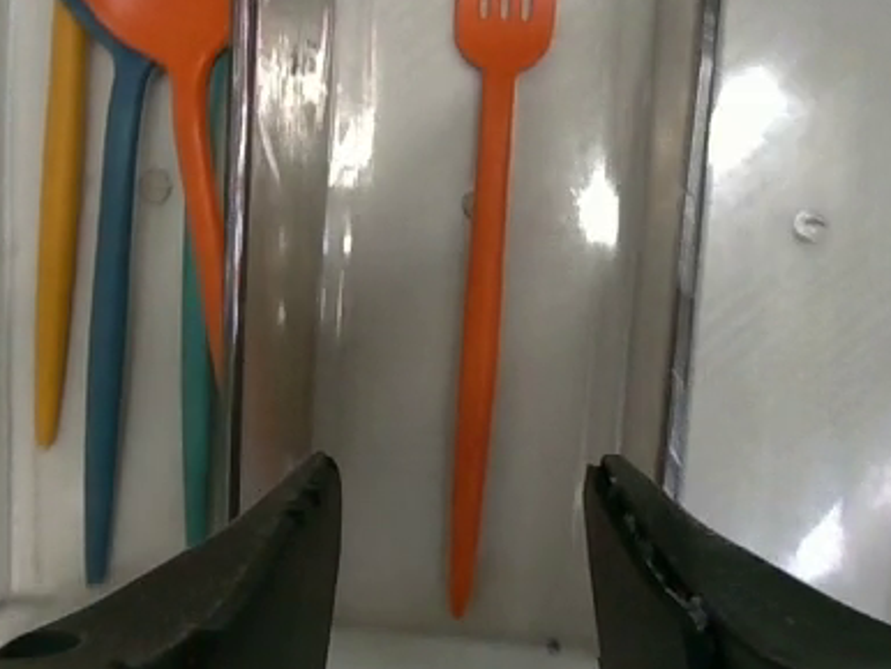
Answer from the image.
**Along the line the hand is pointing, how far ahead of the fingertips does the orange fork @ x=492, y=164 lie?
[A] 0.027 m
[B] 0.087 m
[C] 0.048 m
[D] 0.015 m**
[B]

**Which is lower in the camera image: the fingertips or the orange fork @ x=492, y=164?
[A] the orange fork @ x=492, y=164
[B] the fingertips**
[B]

